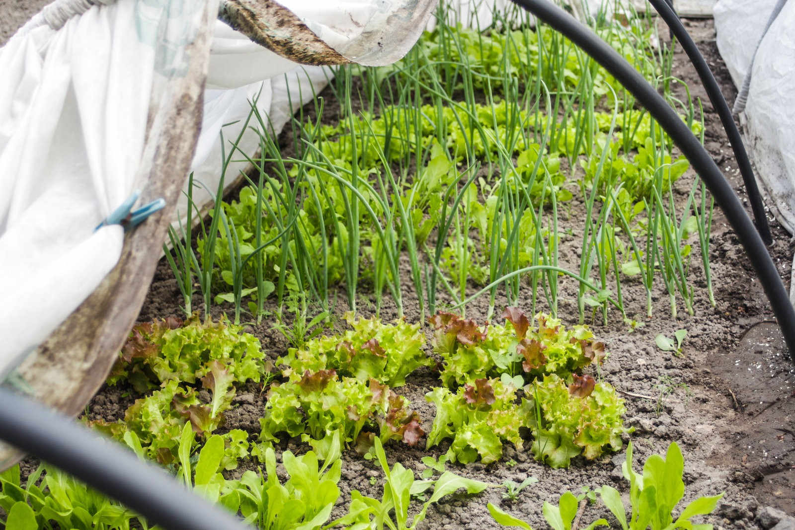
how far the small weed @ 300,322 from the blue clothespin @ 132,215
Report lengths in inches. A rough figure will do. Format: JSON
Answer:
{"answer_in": 21}
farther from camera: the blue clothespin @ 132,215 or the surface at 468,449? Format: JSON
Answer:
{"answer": "surface at 468,449"}
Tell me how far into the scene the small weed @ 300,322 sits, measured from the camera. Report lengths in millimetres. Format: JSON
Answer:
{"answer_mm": 1360}
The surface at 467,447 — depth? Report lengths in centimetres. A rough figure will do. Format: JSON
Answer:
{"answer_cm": 121}
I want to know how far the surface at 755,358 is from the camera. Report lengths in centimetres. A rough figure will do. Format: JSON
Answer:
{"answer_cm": 134}
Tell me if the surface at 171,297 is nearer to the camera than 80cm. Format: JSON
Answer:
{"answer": false}
